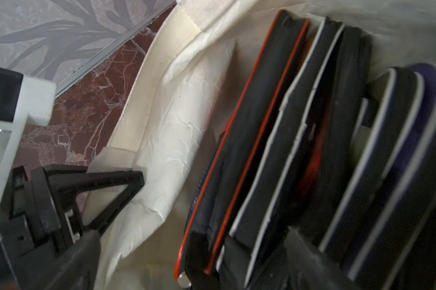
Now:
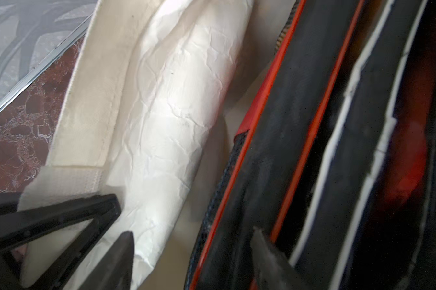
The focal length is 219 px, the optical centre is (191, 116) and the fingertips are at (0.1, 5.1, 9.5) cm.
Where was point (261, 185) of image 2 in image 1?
[233, 157]
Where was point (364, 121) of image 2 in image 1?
[288, 124]
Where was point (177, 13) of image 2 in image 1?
[186, 62]
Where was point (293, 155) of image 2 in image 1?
[251, 141]
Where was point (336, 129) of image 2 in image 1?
[274, 128]
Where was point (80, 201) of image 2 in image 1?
[122, 172]
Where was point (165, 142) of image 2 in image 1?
[174, 139]
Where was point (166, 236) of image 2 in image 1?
[173, 199]
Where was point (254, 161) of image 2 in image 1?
[230, 144]
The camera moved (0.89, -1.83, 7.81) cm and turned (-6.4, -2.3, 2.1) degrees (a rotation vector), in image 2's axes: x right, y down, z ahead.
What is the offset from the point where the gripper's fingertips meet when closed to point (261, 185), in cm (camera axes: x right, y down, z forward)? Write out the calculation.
Match in image 1: (233, 157)
Lens distortion: small
Corrected for the turn = (233, 157) rotated by (6.4, 2.3, -2.1) degrees = (243, 131)
Disparity in y = 131 - 185 = -54 px
Pixels from centre = 131 - 116 = 15 px
Depth = (focal length · move down - pixels from centre · move ahead) / disparity = (219 · (-1.83) - 15 · 7.81) / (-54) = (-400.77 - 117.15) / (-54) = -517.92 / (-54) = 9.6 cm
Right of the camera ≈ 3.1 cm
Down from the camera ≈ 2.8 cm
Offset = (right, down, depth) - fingertips = (3.1, 2.8, 9.6) - (0.1, 5.1, 9.5) = (3.0, -2.3, 0.1) cm
Would closing now pinch that exact spot? no
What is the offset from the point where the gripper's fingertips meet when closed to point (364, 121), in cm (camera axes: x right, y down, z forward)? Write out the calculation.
Match in image 1: (288, 124)
Lens distortion: small
Corrected for the turn = (288, 124) rotated by (6.4, 2.3, -2.1) degrees = (299, 96)
Disparity in x = 299 - 364 = -65 px
Pixels from centre = 299 - 191 = 108 px
Depth = (focal length · move right - pixels from centre · move ahead) / disparity = (219 · 0.89 - 108 · 7.81) / (-65) = (194.91 - 843.48) / (-65) = -648.57 / (-65) = 10.0 cm
Right of the camera = (x - centre x) · depth / focal length = (364 - 191) · 10.0 / 219 = 7.9 cm
Down from the camera = (y - centre y) · depth / focal length = (121 - 116) · 10.0 / 219 = 0.2 cm
Offset = (right, down, depth) - fingertips = (7.9, 0.2, 10.0) - (0.1, 5.1, 9.5) = (7.8, -4.9, 0.5) cm
Would closing now pinch that exact spot? no
